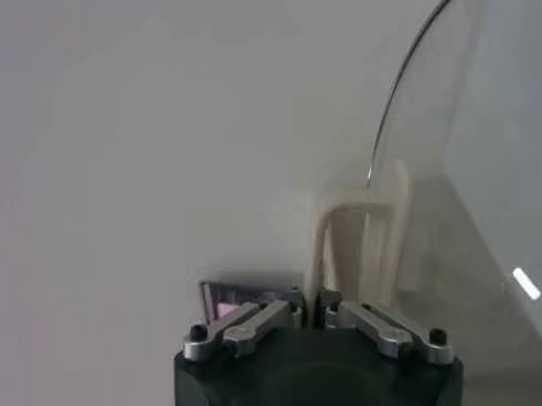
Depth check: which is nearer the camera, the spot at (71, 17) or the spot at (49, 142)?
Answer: the spot at (71, 17)
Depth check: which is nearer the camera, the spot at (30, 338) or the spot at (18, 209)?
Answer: the spot at (18, 209)
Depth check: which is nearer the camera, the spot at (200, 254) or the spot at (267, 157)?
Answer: the spot at (267, 157)
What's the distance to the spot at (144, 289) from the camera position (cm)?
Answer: 84.4 centimeters
